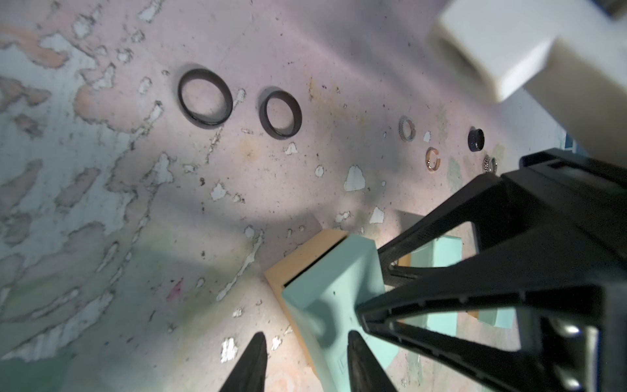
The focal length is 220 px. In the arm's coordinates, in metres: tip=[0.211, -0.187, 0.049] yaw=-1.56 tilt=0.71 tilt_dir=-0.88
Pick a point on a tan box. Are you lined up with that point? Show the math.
Tan box: pixel (292, 260)
Where the gripper would land, going straight down: (270, 301)
Offset right in the image ~ 0.009 m
Offset up in the image ~ 0.023 m
Image right, in the arm's axes = (cos(yaw), sin(yaw)) = (cos(-1.56), sin(-1.56)) = (0.011, -1.000)
Image up, in the arm's axes = (-sin(yaw), cos(yaw)) = (1.000, 0.011)
Move = offset right * image right + offset up * image up = 0.009 * (0.011, -1.000) + 0.023 * (1.000, 0.011) = (0.023, -0.009) m
Goal = tip + move = (0.211, -0.187) + (0.023, -0.009) = (0.234, -0.196) m
Distance to move = sqrt(0.023**2 + (-0.009)**2) = 0.025 m
Lined up (within 0.02 m)? 0.025 >= 0.02, so no
